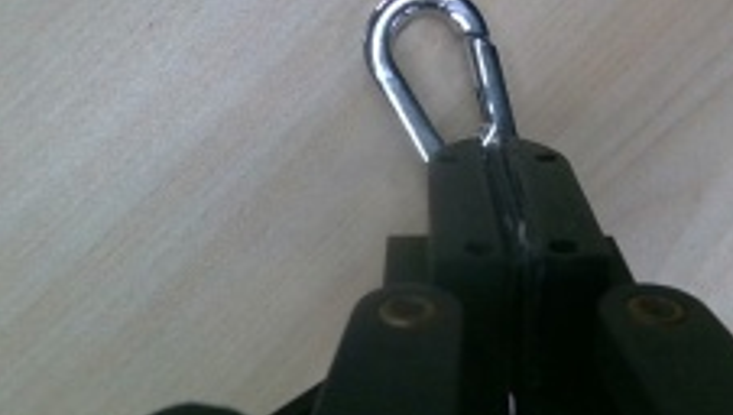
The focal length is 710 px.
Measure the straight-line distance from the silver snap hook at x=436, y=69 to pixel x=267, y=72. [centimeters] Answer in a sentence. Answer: Pixel x=267, y=72 lies at a distance from the silver snap hook at x=436, y=69 of about 3.2 centimetres.
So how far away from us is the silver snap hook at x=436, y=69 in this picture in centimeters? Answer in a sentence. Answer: Along the camera's viewing axis, the silver snap hook at x=436, y=69 is 13.4 centimetres out.
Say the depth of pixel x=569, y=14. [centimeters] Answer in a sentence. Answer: In this image, the depth of pixel x=569, y=14 is roughly 13.2 centimetres.
